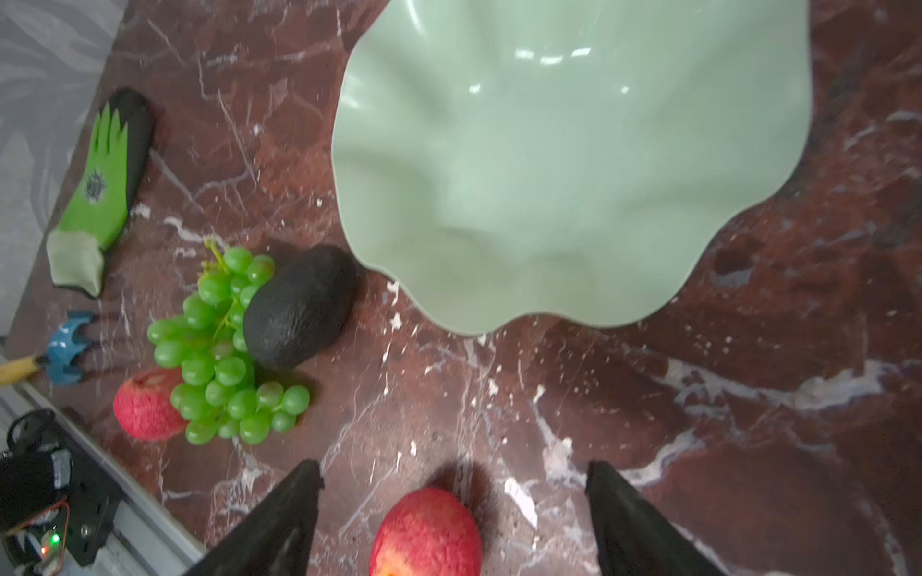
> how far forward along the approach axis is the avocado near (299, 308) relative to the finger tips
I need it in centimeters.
About 12.2 centimeters, forward only.
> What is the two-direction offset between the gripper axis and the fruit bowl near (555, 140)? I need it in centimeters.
Move the gripper 7.1 centimeters to the right and 7.4 centimeters up.
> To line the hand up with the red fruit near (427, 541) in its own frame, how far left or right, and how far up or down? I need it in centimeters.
The sideways and vertical offset from the gripper's axis to the red fruit near (427, 541) is 0.9 centimeters to the left and 9.3 centimeters down.
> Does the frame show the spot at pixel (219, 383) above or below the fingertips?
In the frame, the spot at pixel (219, 383) is above the fingertips.
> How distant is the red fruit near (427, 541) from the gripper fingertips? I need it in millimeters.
Distance is 99 millimeters.
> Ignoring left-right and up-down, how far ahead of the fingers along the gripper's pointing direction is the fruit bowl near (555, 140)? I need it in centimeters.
16.4 centimeters ahead.
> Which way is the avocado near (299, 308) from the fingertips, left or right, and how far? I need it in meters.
0.095 meters to the left or so.
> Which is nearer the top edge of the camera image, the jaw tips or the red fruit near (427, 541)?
The jaw tips are closer to the top edge than the red fruit near (427, 541).
